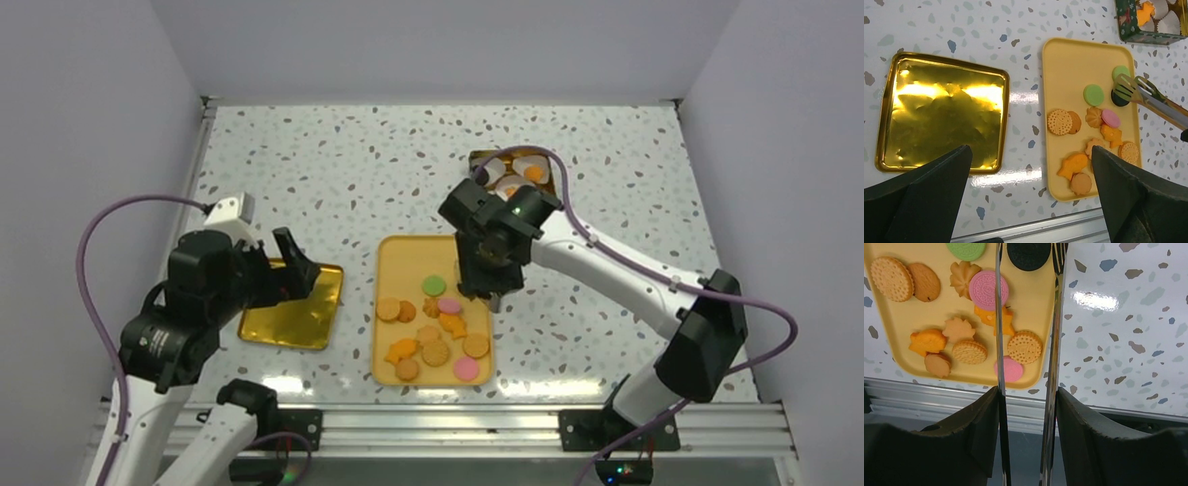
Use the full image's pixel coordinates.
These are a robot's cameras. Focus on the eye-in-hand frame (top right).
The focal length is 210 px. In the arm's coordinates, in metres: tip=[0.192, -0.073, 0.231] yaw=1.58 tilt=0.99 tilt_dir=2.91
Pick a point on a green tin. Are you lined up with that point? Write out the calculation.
Green tin: pixel (1148, 36)
Going straight down, the gripper lands at: (989, 141)
Error right in the image ~ 0.322 m
Error up in the image ~ 0.222 m
Image right, in the arm's axes = (cos(yaw), sin(yaw)) = (cos(1.58), sin(1.58)) = (-0.009, 1.000)
Image up, in the arm's axes = (-sin(yaw), cos(yaw)) = (-1.000, -0.009)
Move = error right * image right + error up * image up = 0.322 * (-0.009, 1.000) + 0.222 * (-1.000, -0.009) = (-0.225, 0.320) m
New position = tip + move = (0.192, -0.073) + (-0.225, 0.320) = (-0.033, 0.247) m
Distance to move = sqrt((-0.225)**2 + 0.320**2) = 0.391 m
Lined up (within 0.02 m)? 0.391 >= 0.02, so no
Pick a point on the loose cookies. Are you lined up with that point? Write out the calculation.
Loose cookies: pixel (1094, 118)
Going straight down, the gripper lands at: (989, 141)
Error right in the image ~ 0.201 m
Error up in the image ~ 0.044 m
Image right, in the arm's axes = (cos(yaw), sin(yaw)) = (cos(1.58), sin(1.58)) = (-0.009, 1.000)
Image up, in the arm's axes = (-sin(yaw), cos(yaw)) = (-1.000, -0.009)
Move = error right * image right + error up * image up = 0.201 * (-0.009, 1.000) + 0.044 * (-1.000, -0.009) = (-0.046, 0.201) m
New position = tip + move = (0.192, -0.073) + (-0.046, 0.201) = (0.146, 0.128) m
Distance to move = sqrt((-0.046)**2 + 0.201**2) = 0.206 m
Lined up (within 0.02 m)? 0.206 >= 0.02, so no
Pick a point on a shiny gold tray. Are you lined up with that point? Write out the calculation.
Shiny gold tray: pixel (946, 118)
Going straight down, the gripper lands at: (989, 141)
Error right in the image ~ -0.068 m
Error up in the image ~ 0.037 m
Image right, in the arm's axes = (cos(yaw), sin(yaw)) = (cos(1.58), sin(1.58)) = (-0.009, 1.000)
Image up, in the arm's axes = (-sin(yaw), cos(yaw)) = (-1.000, -0.009)
Move = error right * image right + error up * image up = -0.068 * (-0.009, 1.000) + 0.037 * (-1.000, -0.009) = (-0.036, -0.068) m
New position = tip + move = (0.192, -0.073) + (-0.036, -0.068) = (0.156, -0.141) m
Distance to move = sqrt((-0.036)**2 + (-0.068)**2) = 0.077 m
Lined up (within 0.02 m)? 0.077 >= 0.02, so no
